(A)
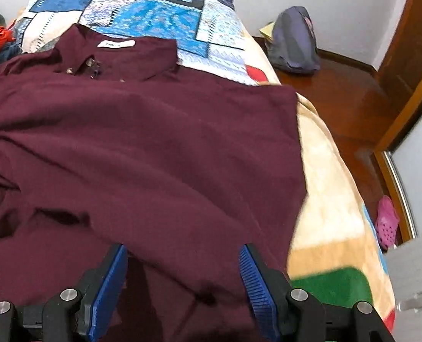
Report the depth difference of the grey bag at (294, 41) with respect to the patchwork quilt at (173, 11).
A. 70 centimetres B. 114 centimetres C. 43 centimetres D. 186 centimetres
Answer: A
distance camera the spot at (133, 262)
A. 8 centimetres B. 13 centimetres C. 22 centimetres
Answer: B
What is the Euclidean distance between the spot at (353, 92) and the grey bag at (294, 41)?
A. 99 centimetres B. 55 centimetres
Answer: B
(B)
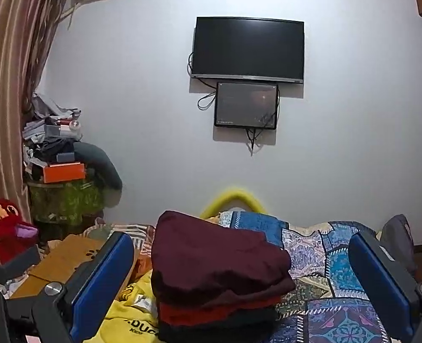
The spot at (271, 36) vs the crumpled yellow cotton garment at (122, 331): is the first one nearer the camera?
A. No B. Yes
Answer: A
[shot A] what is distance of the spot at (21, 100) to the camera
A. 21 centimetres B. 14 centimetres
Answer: A
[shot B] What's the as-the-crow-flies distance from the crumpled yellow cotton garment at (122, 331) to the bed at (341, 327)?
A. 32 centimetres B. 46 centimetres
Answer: B
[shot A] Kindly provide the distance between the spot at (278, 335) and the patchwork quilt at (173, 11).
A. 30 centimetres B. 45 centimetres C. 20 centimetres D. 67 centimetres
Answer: D
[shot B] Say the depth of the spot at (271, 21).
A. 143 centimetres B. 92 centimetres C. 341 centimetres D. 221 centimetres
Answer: A
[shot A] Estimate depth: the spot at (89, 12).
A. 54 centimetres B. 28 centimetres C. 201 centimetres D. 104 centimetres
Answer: A
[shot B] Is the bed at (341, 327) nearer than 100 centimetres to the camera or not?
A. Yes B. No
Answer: A
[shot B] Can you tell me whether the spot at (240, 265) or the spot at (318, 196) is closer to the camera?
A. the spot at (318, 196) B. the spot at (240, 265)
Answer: B
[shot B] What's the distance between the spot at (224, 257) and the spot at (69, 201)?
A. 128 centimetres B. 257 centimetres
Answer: A
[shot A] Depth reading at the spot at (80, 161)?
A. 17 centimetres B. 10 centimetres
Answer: A
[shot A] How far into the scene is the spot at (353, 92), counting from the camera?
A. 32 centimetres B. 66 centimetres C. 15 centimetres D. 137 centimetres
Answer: D
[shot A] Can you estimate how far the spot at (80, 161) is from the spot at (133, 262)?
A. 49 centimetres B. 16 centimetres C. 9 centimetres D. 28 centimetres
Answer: C
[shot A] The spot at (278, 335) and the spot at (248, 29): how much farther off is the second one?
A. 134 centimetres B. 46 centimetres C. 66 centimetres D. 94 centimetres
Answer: A
